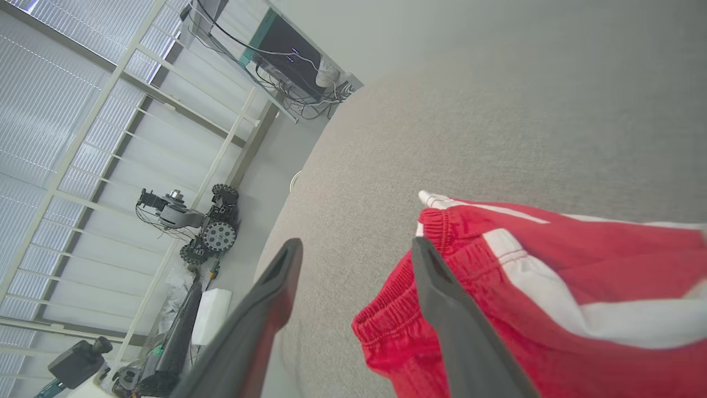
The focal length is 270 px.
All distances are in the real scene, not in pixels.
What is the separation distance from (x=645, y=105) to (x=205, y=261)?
7.615 feet

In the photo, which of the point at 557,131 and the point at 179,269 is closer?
the point at 557,131

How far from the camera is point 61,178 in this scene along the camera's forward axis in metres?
1.825

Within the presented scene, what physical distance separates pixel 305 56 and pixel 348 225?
4.529 ft

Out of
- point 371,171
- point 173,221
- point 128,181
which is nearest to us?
point 371,171

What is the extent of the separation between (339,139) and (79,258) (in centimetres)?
262.1

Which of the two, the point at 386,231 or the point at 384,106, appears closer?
the point at 386,231

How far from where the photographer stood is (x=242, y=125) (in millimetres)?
2332

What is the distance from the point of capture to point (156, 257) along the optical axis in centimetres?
222.0

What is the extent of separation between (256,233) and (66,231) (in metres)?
1.576

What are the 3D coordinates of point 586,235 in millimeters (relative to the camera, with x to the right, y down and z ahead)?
(127, 9, 146)

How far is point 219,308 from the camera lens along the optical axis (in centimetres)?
141.5

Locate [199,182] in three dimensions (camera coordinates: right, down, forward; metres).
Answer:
(-1.306, -0.314, 2.281)

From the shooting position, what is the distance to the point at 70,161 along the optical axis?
1836mm

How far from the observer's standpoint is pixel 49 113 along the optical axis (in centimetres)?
176.5

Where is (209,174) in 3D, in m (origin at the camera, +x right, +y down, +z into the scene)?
(-1.211, -0.377, 2.271)

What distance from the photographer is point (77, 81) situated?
1805mm

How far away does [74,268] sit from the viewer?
1996 millimetres

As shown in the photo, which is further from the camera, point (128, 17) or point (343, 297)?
point (128, 17)

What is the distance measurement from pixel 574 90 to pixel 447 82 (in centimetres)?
14.7

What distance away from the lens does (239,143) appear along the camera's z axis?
234.2cm

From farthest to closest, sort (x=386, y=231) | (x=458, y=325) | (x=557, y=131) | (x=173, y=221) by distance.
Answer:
(x=173, y=221) → (x=386, y=231) → (x=557, y=131) → (x=458, y=325)

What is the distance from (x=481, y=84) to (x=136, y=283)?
2.784 metres
